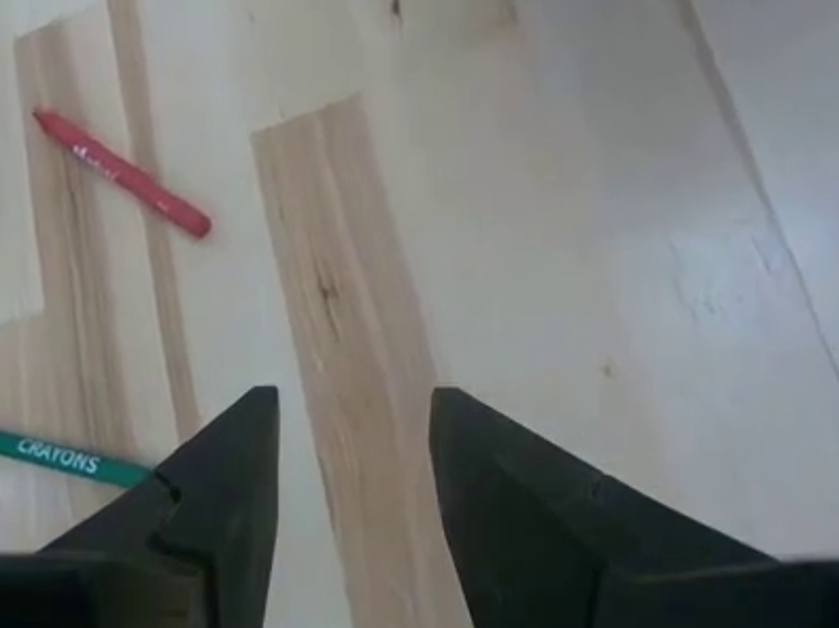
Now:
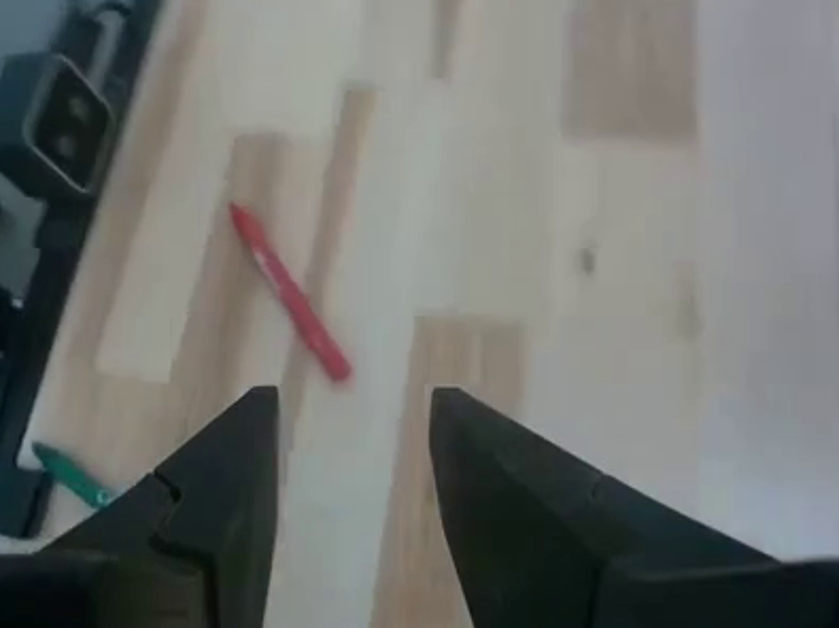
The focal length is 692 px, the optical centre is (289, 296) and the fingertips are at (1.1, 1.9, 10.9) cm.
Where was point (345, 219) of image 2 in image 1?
[149, 74]
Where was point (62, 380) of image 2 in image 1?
out of view
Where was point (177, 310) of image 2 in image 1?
[26, 239]
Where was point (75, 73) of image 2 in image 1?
out of view
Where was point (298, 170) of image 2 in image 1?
[85, 46]
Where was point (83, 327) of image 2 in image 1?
out of view
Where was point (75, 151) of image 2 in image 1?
out of view
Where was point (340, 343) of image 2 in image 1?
[188, 198]
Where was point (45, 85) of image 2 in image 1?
out of view
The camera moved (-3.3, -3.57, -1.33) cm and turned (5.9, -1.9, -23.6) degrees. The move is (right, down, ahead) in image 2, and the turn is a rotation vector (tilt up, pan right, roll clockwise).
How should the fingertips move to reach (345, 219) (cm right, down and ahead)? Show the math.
In image 1: (149, 74)
Lens distortion: small
With the camera's turn undone = (149, 74) rotated by (-5.9, 1.9, 23.6) degrees = (259, 118)
Shift in y = 118 - 219 = -101 px
Pixels from centre = 118 - 296 = -178 px
Depth = (focal length · move down - pixels from centre · move ahead) / shift = (692 · (-3.57) - (-178) · (-1.33)) / (-101) = (-2470.44 - 236.74) / (-101) = -2707.18 / (-101) = 26.8 cm
Right of the camera = (x - centre x) · depth / focal length = (345 - 289) · 26.8 / 692 = 2.2 cm
Down from the camera = (y - centre y) · depth / focal length = (219 - 296) · 26.8 / 692 = -3.0 cm
From the fingertips = (right, down, depth) - fingertips = (2.2, -3.0, 26.8) - (1.1, 1.9, 10.9) = (1.1, -4.9, 15.9) cm
Would closing now pinch that exact spot? no
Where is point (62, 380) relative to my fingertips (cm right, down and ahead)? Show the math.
In image 1: out of view, so can't triangulate
Depth by eye ≈ 27.1 cm
Right of the camera = (x - centre x) · depth / focal length = (62 - 289) · 27.1 / 692 = -8.9 cm
Down from the camera = (y - centre y) · depth / focal length = (380 - 296) · 27.1 / 692 = 3.3 cm
From the fingertips = (right, down, depth) - fingertips = (-8.9, 3.3, 27.1) - (1.1, 1.9, 10.9) = (-10.0, 1.4, 16.2) cm
Would closing now pinch that exact spot? no
